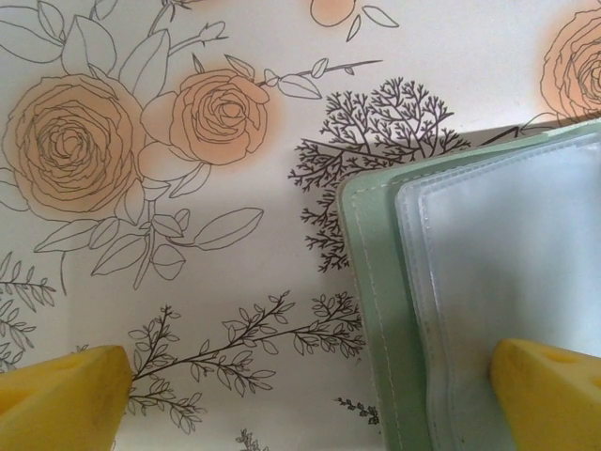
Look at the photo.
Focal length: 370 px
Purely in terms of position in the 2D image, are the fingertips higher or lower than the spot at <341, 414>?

higher

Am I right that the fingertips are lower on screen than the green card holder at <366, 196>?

yes

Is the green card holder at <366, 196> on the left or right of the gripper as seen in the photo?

right

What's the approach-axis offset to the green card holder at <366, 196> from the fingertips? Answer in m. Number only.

0.011

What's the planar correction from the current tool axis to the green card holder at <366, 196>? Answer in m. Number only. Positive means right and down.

0.013, -0.040

